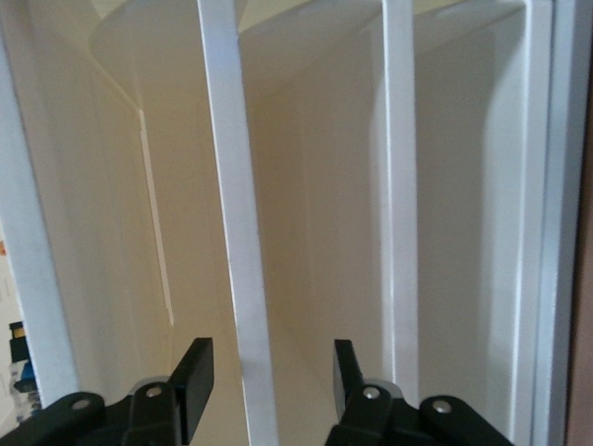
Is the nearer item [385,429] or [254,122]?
[385,429]

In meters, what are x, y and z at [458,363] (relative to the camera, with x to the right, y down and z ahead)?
(0.101, 0.087, 0.234)

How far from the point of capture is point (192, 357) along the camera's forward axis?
5.49 inches

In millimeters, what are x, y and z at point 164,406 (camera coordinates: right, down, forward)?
(-38, 52, 107)

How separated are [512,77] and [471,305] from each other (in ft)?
0.40

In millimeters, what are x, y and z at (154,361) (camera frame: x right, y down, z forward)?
(-99, 97, 265)

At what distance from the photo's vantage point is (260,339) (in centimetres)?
13.0

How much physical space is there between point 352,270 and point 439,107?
0.11 m

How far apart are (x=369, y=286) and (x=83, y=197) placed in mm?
133

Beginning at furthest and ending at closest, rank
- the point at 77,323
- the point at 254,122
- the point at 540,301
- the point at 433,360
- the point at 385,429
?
the point at 254,122, the point at 433,360, the point at 540,301, the point at 77,323, the point at 385,429

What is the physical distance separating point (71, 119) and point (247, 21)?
0.287 feet

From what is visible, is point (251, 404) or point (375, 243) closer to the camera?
point (251, 404)

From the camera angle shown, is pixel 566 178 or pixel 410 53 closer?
pixel 410 53

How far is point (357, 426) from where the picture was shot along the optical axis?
92 millimetres

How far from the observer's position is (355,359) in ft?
0.46

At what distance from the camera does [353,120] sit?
185 mm

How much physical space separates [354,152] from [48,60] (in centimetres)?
13.1

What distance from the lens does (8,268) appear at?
0.22 meters

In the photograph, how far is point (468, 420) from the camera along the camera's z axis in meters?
0.10

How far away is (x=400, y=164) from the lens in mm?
152

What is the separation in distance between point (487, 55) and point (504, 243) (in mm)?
92

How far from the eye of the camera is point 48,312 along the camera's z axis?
116 millimetres

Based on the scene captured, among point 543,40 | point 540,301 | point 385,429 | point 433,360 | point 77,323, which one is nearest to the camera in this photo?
point 385,429
